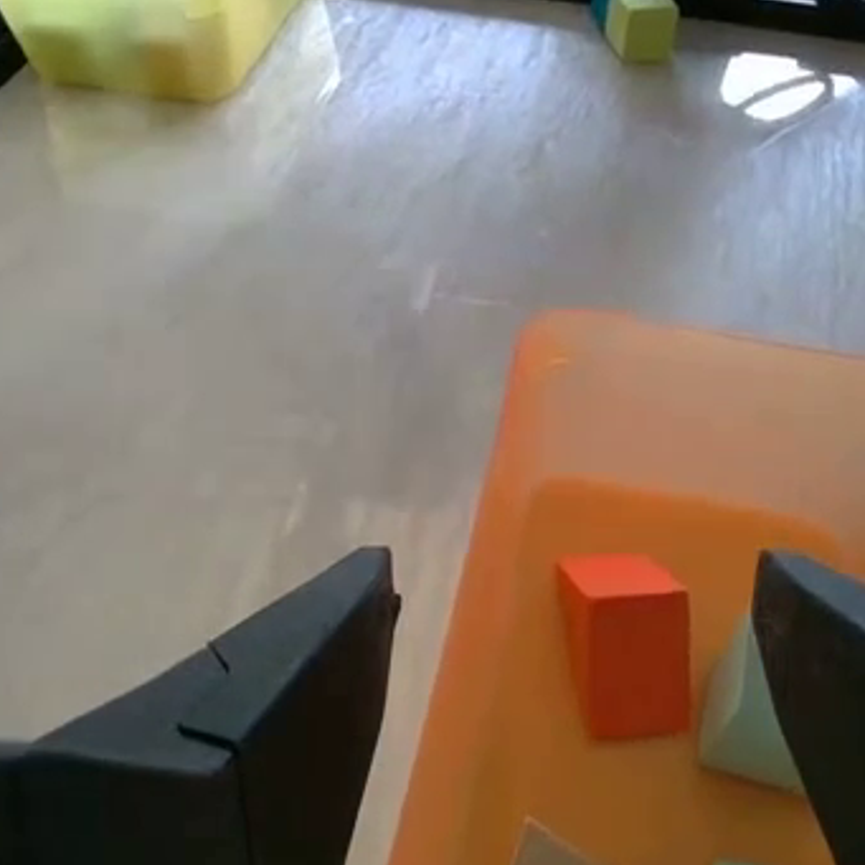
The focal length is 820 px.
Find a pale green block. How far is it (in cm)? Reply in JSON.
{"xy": [640, 21], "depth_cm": 45.2}
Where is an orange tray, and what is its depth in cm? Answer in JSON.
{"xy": [703, 450], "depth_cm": 29.6}
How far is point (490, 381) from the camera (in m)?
0.314
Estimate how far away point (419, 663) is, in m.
0.245
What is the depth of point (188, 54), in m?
0.395
